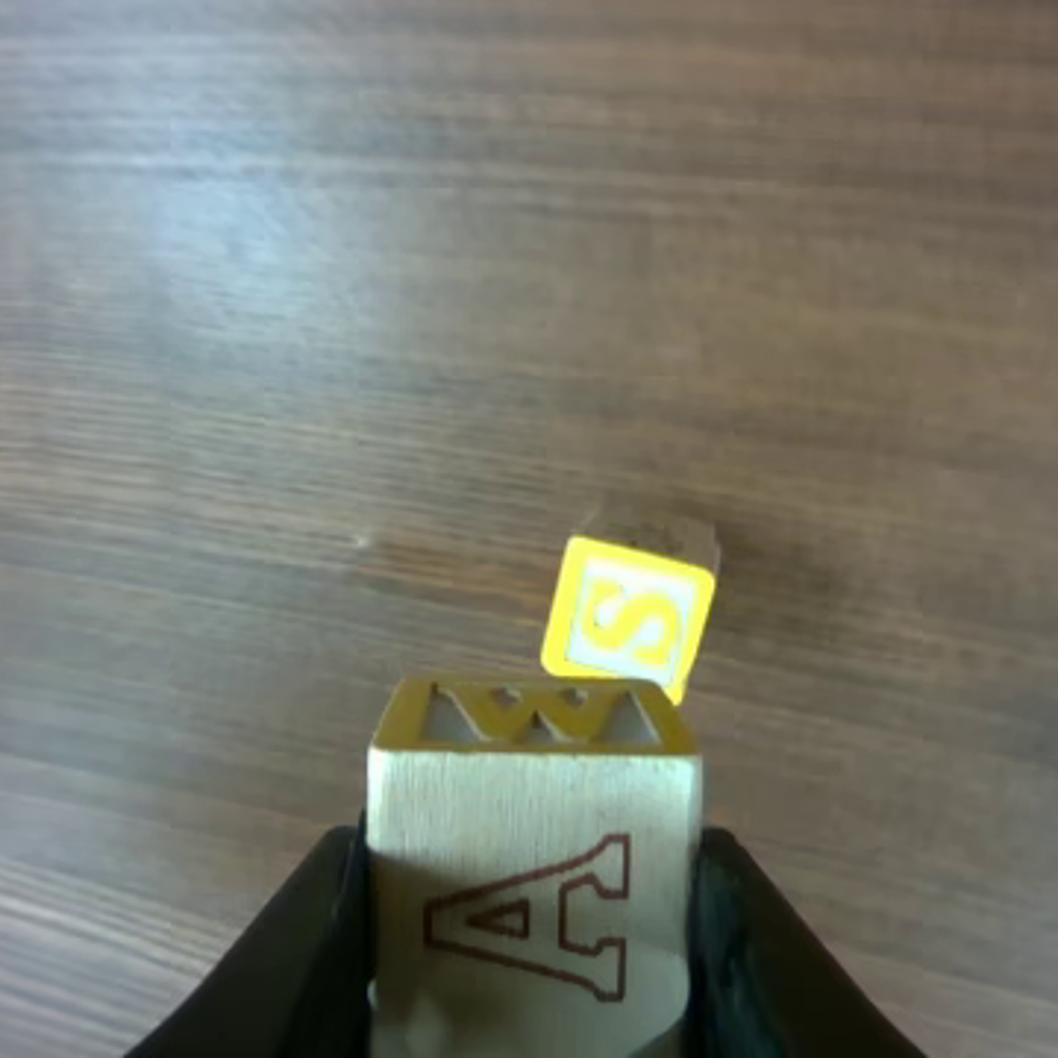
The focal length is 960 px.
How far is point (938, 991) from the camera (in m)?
0.253
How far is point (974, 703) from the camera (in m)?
0.237
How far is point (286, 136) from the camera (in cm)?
24.8
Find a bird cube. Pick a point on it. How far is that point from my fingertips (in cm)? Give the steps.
Where the fingertips would meet: pixel (535, 876), depth ≈ 9.5 cm
Bird cube: pixel (636, 589), depth ≈ 18.8 cm
Ahead = object depth - fingertip depth = 18.8 - 9.5 = 9.3 cm
Right of the fingertips ≈ 2.0 cm
Down from the fingertips ≈ -2.2 cm
Total distance = √(ahead² + right² + down²) = √(9.3² + 2.0² + (-2.2)²) = 9.8 cm
